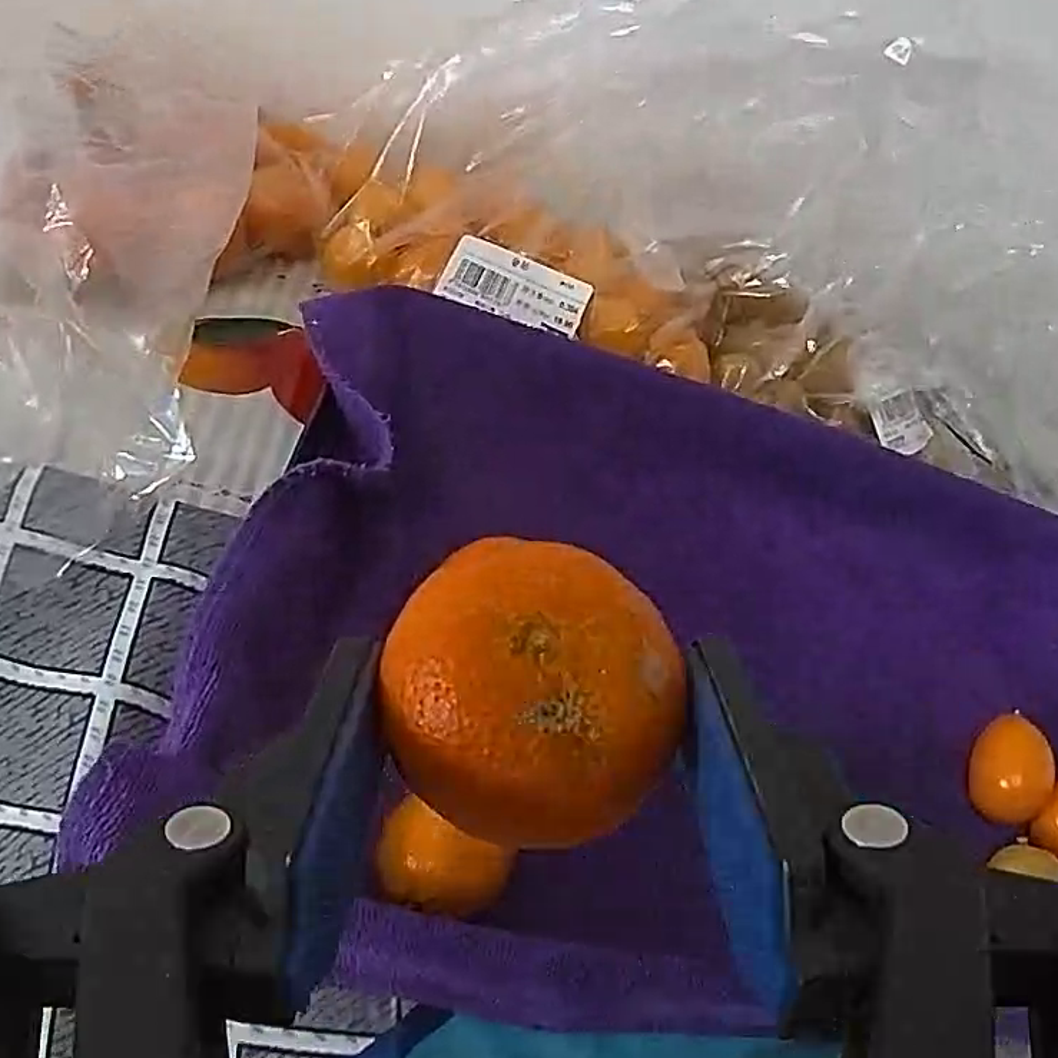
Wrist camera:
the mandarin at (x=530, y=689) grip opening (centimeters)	3.9
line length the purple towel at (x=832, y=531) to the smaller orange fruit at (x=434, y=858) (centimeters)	21.3
